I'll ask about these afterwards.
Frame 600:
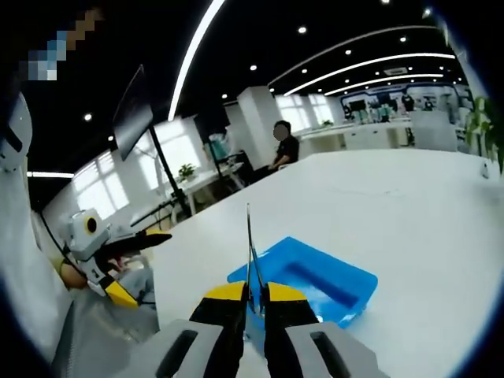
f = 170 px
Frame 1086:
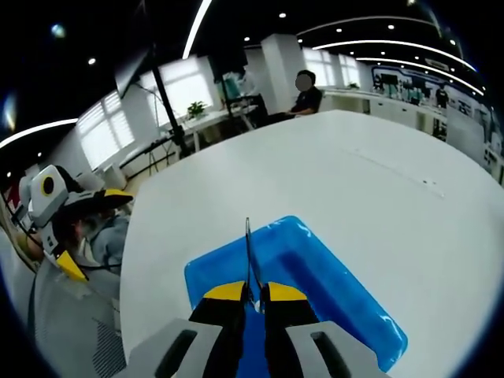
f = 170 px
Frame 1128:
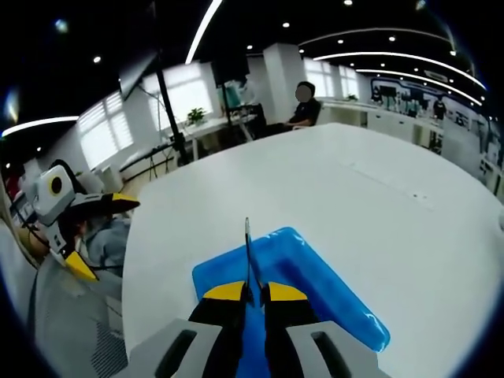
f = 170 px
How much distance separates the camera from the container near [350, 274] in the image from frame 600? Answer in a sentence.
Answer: The camera is 0.16 m from the container near [350, 274] in the image from frame 600.
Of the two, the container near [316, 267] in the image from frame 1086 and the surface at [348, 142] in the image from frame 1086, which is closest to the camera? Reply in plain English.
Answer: Looks like the container near [316, 267] in the image from frame 1086.
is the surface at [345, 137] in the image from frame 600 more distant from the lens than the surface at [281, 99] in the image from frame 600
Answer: Nope
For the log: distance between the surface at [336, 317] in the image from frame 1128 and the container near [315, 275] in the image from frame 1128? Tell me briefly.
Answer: Just about 0.05 m.
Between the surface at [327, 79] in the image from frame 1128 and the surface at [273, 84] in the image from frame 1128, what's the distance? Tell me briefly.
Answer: About 2.31 m.
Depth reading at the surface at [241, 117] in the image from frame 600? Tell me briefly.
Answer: Roughly 4.28 m.
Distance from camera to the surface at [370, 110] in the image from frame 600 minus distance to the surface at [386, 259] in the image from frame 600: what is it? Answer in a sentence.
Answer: The surface at [370, 110] in the image from frame 600 sits 3.37 m further back.
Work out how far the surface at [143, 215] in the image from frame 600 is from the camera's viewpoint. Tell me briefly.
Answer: Depth: 0.70 m.
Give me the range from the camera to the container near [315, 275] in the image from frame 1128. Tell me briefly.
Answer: About 0.15 m.
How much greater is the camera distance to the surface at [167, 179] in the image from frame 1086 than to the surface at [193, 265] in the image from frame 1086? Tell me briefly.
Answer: Around 0.35 m, I think.
